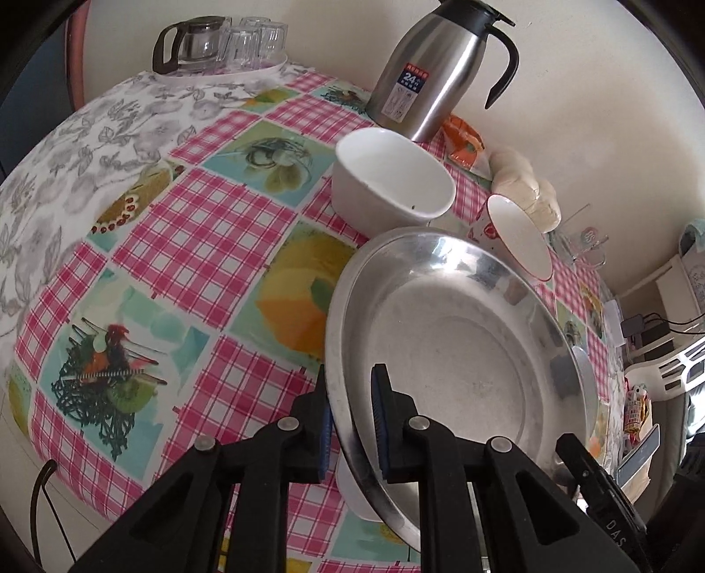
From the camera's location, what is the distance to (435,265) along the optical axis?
0.195 metres

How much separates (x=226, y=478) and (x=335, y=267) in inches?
7.13

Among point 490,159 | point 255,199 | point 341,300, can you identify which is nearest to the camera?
point 341,300

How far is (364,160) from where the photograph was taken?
250 millimetres

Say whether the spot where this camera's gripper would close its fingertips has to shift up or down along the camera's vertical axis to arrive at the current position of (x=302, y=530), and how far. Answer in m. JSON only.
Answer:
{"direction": "down", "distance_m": 0.114}

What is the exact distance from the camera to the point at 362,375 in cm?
14.2

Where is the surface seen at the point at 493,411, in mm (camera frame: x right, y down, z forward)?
(102, 78, 164)

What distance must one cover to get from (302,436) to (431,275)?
0.509 ft

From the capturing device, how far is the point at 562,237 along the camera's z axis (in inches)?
15.94

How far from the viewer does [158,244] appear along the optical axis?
17.3 centimetres

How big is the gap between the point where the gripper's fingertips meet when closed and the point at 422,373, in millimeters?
53

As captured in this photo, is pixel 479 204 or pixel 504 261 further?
pixel 479 204

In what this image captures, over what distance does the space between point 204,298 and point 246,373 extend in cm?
6.2

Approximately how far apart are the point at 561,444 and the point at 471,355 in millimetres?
109

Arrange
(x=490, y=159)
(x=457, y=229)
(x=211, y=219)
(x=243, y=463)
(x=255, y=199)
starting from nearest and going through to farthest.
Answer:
(x=243, y=463), (x=211, y=219), (x=255, y=199), (x=457, y=229), (x=490, y=159)

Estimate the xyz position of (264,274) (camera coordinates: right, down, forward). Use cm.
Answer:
(-6.6, -2.2, 19.7)

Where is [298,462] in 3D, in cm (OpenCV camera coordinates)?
(-1.5, 4.4, 6.5)

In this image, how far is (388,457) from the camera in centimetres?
6.8

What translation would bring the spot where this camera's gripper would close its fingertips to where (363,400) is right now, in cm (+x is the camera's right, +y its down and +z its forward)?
(0.6, 1.5, 0.3)

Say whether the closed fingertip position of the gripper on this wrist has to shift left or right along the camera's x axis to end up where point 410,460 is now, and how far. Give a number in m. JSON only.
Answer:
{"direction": "right", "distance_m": 0.017}

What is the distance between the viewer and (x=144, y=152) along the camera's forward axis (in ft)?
0.649

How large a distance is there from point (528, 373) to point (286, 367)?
0.647ft

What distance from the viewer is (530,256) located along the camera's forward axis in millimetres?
277

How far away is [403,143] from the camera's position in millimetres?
238

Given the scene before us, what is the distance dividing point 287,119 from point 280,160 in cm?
9.4

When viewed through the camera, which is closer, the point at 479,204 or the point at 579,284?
the point at 479,204

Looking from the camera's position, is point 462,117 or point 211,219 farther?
point 462,117
